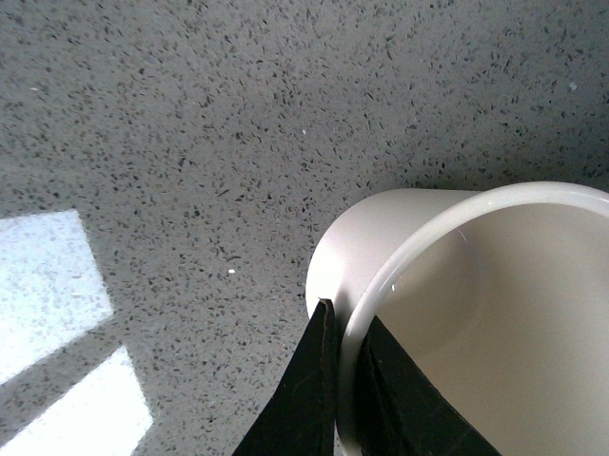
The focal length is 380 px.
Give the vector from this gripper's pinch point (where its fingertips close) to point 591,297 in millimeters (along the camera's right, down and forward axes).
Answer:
(82, -1, 18)

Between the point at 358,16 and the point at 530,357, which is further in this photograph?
the point at 358,16

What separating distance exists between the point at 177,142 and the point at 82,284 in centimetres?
8.3

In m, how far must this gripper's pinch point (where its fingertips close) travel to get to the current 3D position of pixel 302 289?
0.080

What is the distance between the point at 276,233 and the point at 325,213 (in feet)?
0.082

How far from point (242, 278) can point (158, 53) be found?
11.0 cm

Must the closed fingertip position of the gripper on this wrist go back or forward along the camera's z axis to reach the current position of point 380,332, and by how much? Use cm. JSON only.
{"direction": "back", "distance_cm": 1.8}

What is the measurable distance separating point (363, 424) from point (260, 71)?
152mm

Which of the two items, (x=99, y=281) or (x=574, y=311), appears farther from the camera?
(x=99, y=281)

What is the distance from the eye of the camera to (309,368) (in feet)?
0.238

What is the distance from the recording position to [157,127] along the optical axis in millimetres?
174

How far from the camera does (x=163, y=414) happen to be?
0.617 ft

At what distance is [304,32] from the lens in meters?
0.171

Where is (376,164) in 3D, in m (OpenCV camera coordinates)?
(0.033, -0.032, 0.175)

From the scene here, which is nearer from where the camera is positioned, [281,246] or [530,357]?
[530,357]

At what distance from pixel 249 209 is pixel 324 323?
0.101 meters

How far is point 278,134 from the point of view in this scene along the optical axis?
17.4cm

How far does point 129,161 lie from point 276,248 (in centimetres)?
7.9

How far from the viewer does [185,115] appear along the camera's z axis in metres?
0.174

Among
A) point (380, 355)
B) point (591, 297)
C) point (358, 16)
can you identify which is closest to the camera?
point (380, 355)

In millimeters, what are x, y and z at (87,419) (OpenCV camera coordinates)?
(-109, 93, 188)

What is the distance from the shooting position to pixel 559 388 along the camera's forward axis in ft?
0.397

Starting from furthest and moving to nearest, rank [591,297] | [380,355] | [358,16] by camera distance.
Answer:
1. [358,16]
2. [591,297]
3. [380,355]

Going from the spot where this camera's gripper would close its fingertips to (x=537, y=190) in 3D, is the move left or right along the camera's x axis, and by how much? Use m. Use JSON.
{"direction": "right", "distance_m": 0.038}

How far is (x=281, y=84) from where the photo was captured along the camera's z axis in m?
0.172

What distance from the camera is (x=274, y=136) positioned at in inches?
6.86

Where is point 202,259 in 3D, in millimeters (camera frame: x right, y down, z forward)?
(-48, 12, 180)
